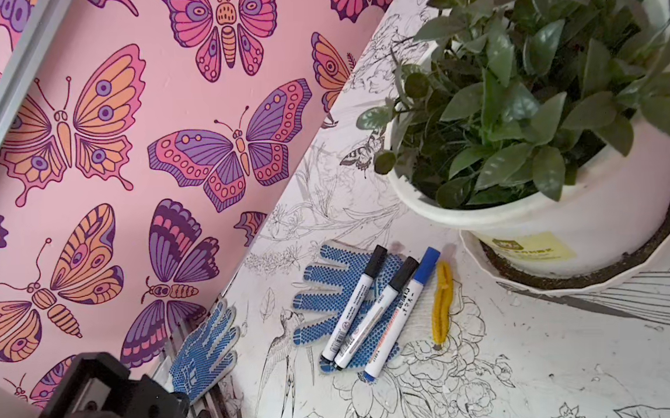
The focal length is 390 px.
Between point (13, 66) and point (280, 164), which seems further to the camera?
point (280, 164)

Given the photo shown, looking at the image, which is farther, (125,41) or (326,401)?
(125,41)

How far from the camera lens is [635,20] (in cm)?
20.1

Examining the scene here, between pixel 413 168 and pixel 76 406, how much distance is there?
0.224 m

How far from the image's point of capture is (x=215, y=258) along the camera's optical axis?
0.723 meters

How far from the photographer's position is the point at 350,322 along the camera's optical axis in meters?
0.432

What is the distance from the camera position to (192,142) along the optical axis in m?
0.639

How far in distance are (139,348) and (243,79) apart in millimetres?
497

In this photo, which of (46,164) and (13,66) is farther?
(46,164)

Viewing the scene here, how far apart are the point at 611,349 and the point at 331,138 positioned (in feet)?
1.455

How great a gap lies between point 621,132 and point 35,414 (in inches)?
10.10

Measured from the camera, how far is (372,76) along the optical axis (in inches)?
24.56

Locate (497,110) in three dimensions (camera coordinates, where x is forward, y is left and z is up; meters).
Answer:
(0.204, -0.076, 0.043)

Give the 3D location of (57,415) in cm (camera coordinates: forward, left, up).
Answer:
(12.5, 9.9, -6.9)

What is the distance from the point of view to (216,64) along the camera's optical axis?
62.6 centimetres

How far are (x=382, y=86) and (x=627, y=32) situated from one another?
0.402m

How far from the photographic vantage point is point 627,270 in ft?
0.971

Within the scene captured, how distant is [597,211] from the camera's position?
0.249 meters

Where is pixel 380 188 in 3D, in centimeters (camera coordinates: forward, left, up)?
(51.2, -5.3, 2.3)

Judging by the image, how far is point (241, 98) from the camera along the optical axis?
66.1 cm

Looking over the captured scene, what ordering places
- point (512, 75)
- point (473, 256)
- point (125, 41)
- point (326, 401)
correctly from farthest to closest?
point (125, 41) > point (326, 401) > point (473, 256) > point (512, 75)

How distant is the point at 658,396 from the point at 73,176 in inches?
26.94

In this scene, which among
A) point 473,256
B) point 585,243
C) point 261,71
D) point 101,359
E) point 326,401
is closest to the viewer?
point 101,359
